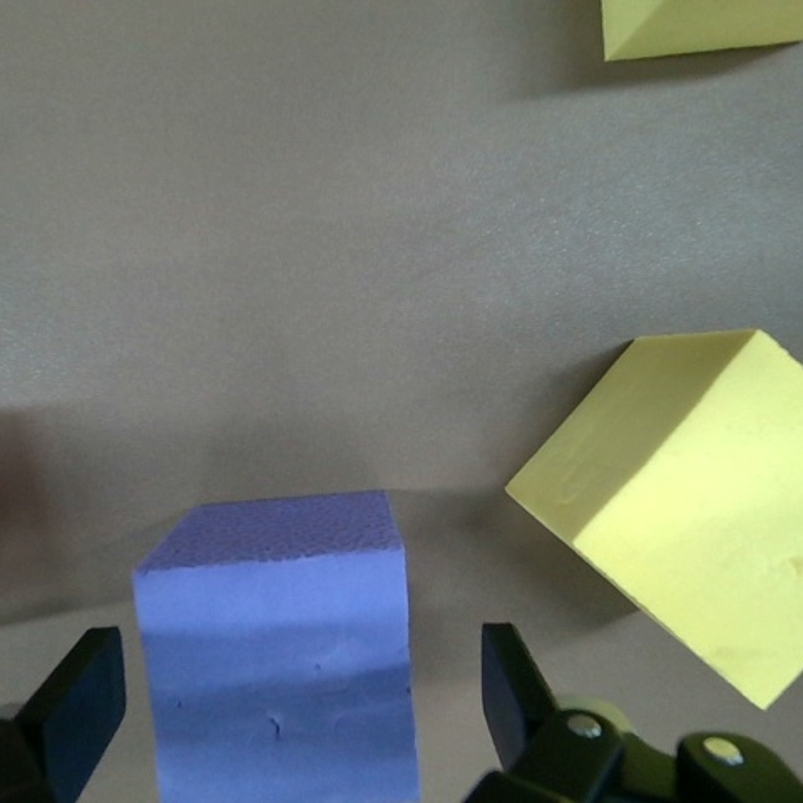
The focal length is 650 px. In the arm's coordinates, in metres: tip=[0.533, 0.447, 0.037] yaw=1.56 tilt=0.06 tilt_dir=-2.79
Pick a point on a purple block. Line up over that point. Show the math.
Purple block: at (275, 670)
Spot straight below the gripper: (302, 640)
Gap right in the picture ≈ -0.004 m
Gap up in the picture ≈ 0.005 m, after correcting for the viewing angle (in raw pixels, the point is below the landing spot)
Picture right, in the arm's axes = (cos(yaw), sin(yaw)) = (cos(1.56), sin(1.56)) = (0.011, 1.000)
Picture up, in the arm's axes = (-sin(yaw), cos(yaw)) = (-1.000, 0.011)
Move = gap right * picture right + gap up * picture up = -0.004 * (0.011, 1.000) + 0.005 * (-1.000, 0.011) = (-0.005, -0.004) m
Goal = tip + move = (0.533, 0.447) + (-0.005, -0.004) = (0.528, 0.443) m
Distance to move = sqrt((-0.005)^2 + (-0.004)^2) = 0.006 m
Lined up to begin with (within 0.02 m)? 0.006 < 0.02, so yes
